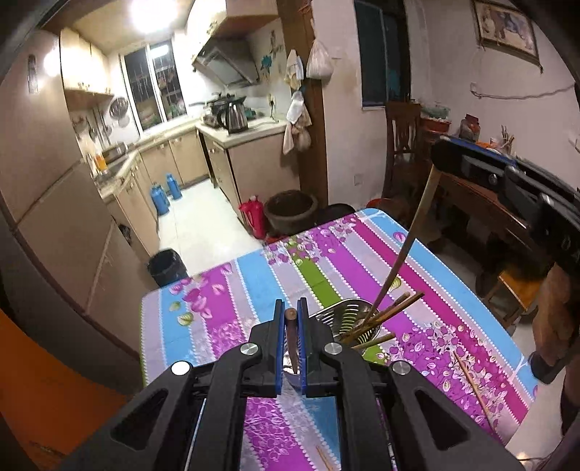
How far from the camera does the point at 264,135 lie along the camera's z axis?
1407mm

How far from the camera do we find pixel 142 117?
2.25 meters

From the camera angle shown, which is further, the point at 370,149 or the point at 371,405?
the point at 370,149

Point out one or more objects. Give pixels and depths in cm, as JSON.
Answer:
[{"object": "short-looking chopstick", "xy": [292, 337], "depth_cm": 11.9}, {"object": "flowered tabletop", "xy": [225, 290], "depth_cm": 52.3}, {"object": "holder", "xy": [348, 319], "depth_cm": 32.3}]

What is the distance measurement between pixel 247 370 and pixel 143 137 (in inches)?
134.62

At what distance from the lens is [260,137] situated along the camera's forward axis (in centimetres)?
140.7

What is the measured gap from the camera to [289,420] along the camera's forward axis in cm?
30.1

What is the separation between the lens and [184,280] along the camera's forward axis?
557 mm

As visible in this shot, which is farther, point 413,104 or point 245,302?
point 413,104

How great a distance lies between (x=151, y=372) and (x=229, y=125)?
154.6cm

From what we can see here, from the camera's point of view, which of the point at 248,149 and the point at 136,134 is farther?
the point at 136,134

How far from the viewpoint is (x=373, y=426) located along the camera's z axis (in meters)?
0.04

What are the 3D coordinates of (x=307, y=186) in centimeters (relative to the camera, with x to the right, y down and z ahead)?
(14.5, -48.5, 176.6)

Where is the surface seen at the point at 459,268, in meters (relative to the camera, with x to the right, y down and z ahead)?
(1.194, 0.153, 1.233)

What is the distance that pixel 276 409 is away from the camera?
1.042ft

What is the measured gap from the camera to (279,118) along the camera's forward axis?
5.348 feet

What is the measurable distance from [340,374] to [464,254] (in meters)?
1.77

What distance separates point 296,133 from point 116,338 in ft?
4.77
